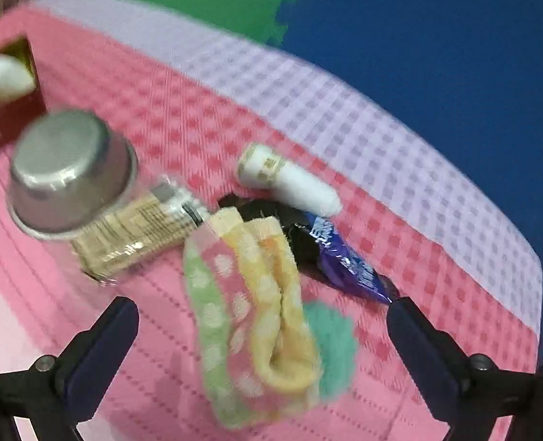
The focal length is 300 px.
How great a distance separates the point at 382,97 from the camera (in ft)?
1.169

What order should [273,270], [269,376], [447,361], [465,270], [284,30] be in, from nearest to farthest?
[447,361] → [269,376] → [273,270] → [465,270] → [284,30]

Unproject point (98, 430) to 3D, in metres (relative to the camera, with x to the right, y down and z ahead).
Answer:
(-0.109, 0.136, 0.131)

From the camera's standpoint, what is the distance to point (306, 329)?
156 millimetres

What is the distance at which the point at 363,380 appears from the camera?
19.4cm

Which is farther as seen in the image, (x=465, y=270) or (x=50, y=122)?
(x=465, y=270)

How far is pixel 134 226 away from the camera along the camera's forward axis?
0.194 metres

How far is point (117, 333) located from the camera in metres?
0.082

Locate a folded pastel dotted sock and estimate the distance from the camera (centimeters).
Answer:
(246, 315), 15.8 centimeters

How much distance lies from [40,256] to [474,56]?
474 millimetres

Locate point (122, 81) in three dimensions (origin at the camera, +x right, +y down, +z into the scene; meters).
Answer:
(-0.176, -0.164, 0.295)

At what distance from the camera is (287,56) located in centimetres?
38.5

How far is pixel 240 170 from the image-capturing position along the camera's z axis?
214 millimetres

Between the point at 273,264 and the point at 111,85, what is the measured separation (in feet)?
0.944

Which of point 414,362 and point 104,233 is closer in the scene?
point 414,362

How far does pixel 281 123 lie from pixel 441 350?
0.289 metres

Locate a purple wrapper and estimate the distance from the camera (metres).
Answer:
[342, 262], 0.209 metres

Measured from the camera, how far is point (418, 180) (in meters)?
0.329

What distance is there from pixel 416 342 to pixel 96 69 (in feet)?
1.365

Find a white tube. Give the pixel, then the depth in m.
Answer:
[289, 178], 0.208 m

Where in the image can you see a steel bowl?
(72, 171)
